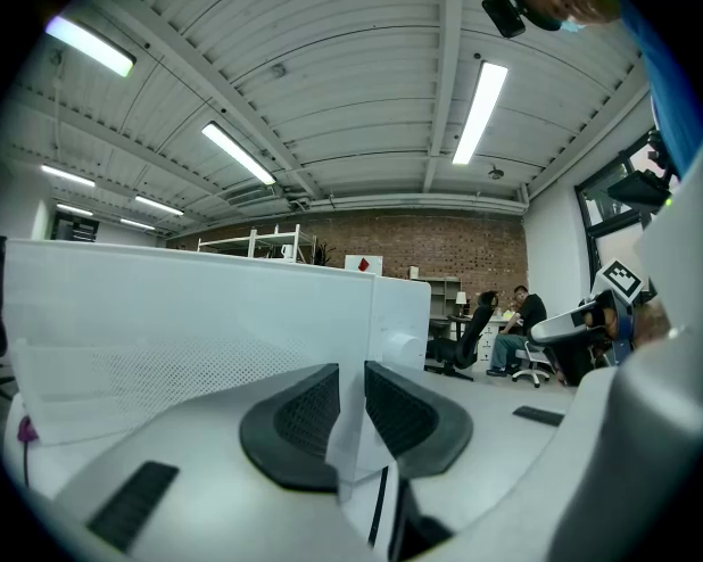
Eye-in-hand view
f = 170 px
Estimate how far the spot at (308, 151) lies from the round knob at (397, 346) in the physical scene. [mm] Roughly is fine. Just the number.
2763
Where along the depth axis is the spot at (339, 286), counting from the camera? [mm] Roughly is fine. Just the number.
143
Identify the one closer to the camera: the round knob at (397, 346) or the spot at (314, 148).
round knob at (397, 346)
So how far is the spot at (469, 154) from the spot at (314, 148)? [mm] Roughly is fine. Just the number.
1918
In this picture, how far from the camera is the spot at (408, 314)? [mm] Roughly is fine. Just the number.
152
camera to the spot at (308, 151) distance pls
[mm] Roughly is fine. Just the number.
2061
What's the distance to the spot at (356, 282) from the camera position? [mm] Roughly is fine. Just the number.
146
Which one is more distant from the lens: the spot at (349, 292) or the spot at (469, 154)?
spot at (469, 154)
